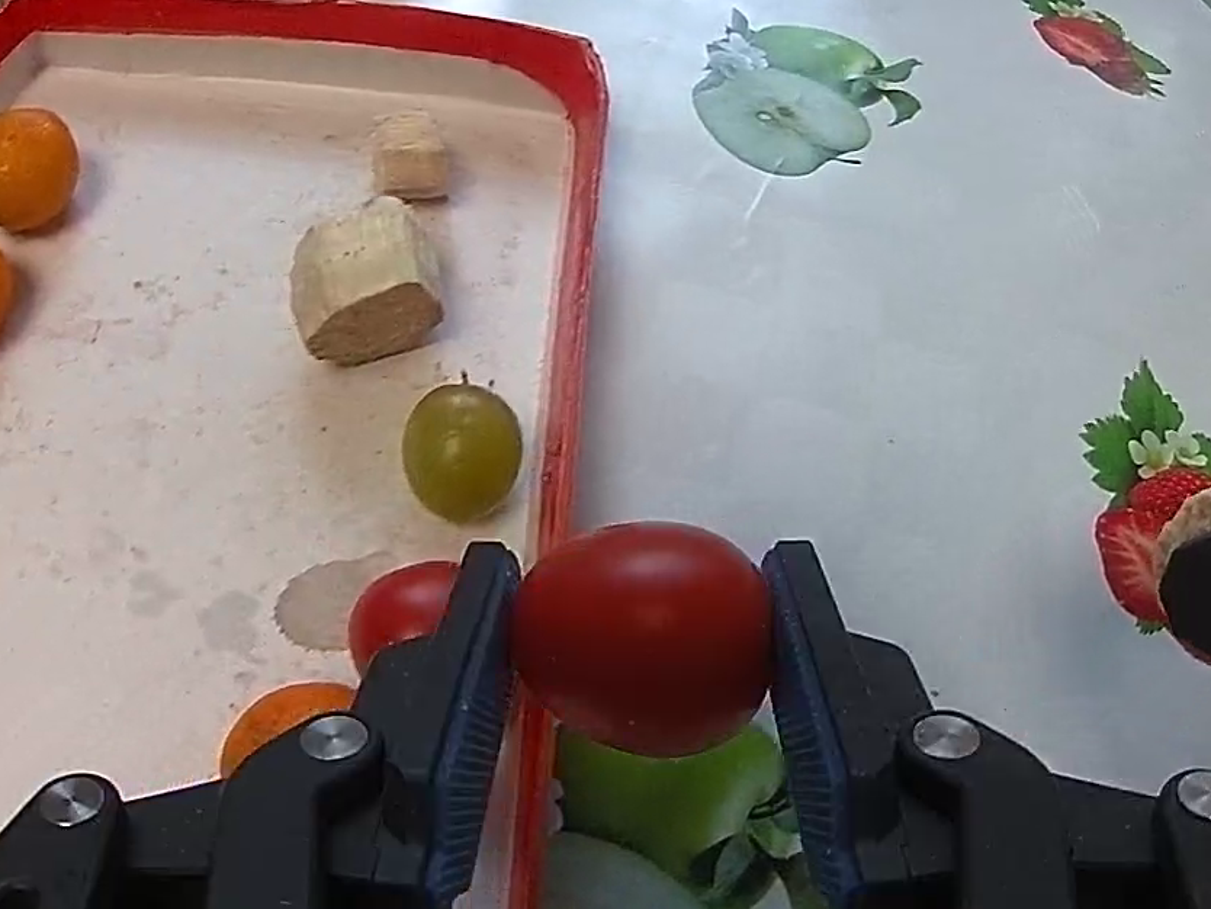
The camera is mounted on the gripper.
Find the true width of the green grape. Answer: Maybe 2.5 centimetres.
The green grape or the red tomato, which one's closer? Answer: That's the red tomato.
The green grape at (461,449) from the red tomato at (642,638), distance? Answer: Roughly 8.5 centimetres.
